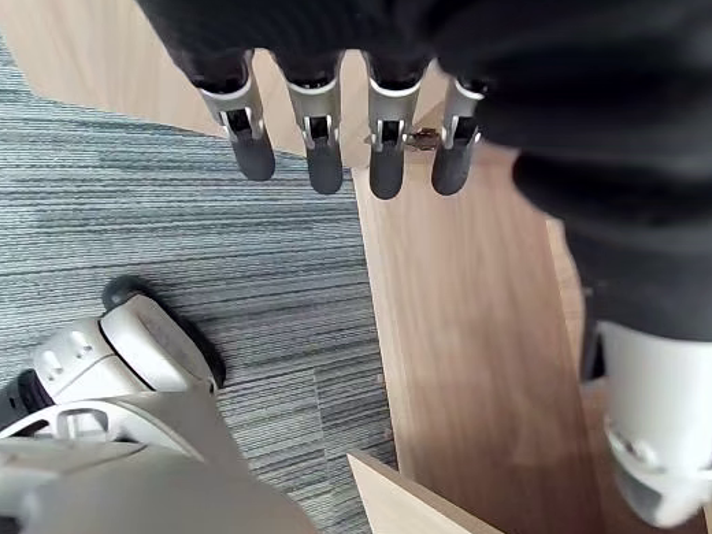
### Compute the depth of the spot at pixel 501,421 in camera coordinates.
660 mm.

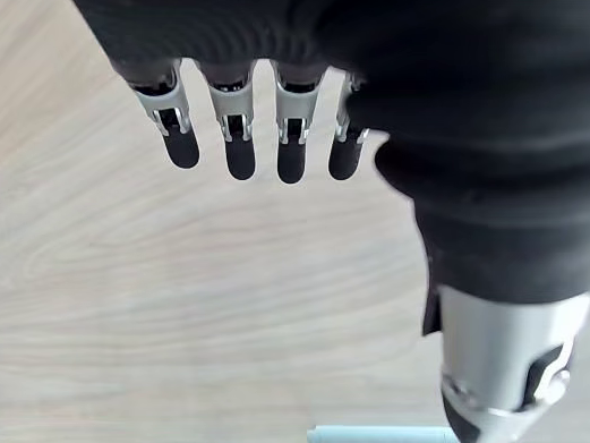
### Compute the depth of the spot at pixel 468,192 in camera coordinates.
83 mm.

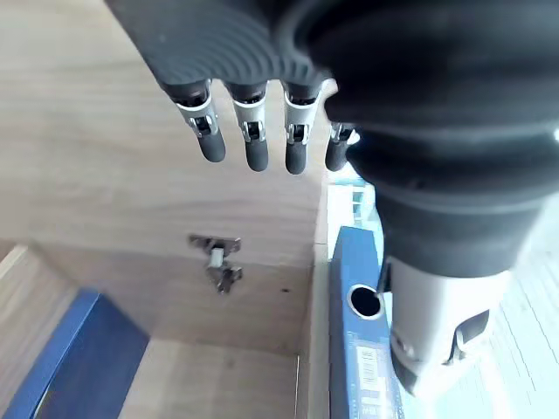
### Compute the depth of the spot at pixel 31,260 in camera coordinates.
349 mm.

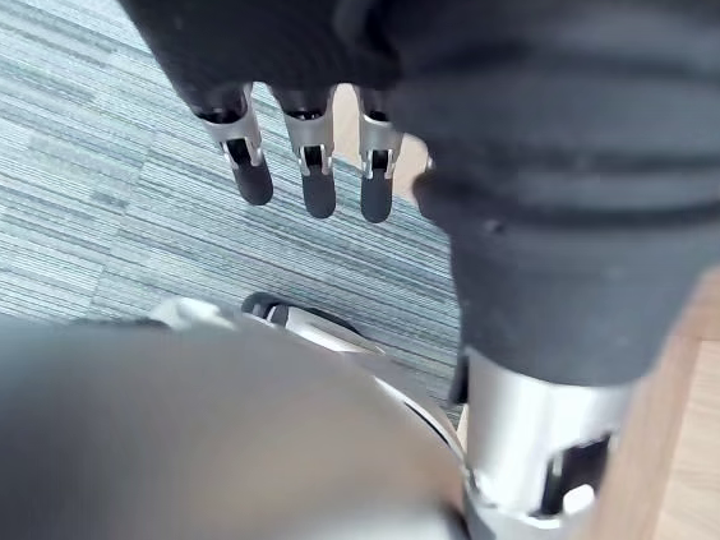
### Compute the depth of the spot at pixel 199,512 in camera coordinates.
62 mm.

